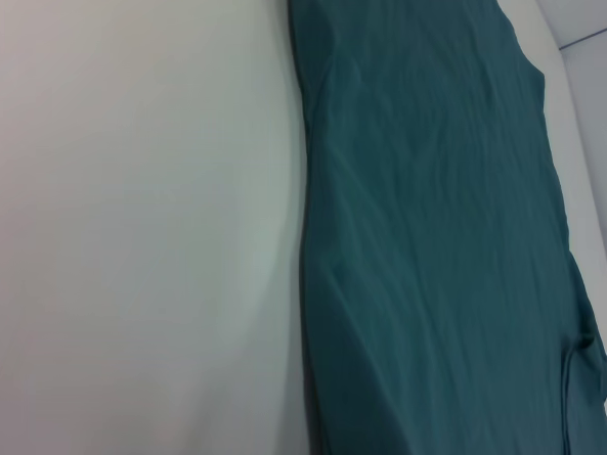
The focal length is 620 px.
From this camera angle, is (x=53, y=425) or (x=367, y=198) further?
(x=367, y=198)

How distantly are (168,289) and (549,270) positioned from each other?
486mm

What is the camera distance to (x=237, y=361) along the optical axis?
19.4 cm

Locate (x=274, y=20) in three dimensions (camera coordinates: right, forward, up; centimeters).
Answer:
(-1.3, 28.0, 9.2)

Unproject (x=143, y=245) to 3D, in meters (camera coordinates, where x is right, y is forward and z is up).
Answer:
(-0.045, 0.175, -0.005)

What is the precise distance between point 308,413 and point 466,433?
0.136 metres

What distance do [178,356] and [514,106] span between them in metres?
0.568

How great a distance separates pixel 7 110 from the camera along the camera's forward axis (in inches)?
5.91

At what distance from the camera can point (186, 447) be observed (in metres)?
0.167

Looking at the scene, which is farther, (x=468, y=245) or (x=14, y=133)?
(x=468, y=245)

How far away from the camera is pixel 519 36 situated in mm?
820

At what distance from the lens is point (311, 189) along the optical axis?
26.3 cm

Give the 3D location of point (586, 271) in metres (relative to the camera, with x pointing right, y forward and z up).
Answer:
(0.341, 0.766, -0.053)

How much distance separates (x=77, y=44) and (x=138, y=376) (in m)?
0.093

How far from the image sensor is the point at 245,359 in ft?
0.648

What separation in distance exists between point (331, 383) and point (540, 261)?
0.401 m

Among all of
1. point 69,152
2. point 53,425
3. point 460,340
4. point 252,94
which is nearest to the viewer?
point 53,425

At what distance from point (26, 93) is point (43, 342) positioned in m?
0.062

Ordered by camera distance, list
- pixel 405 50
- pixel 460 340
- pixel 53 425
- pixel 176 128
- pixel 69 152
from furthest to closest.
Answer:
pixel 405 50, pixel 460 340, pixel 176 128, pixel 69 152, pixel 53 425

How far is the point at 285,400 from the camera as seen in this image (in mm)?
209

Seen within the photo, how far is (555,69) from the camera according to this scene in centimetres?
102.3

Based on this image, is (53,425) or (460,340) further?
(460,340)

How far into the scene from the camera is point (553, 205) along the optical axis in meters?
0.680
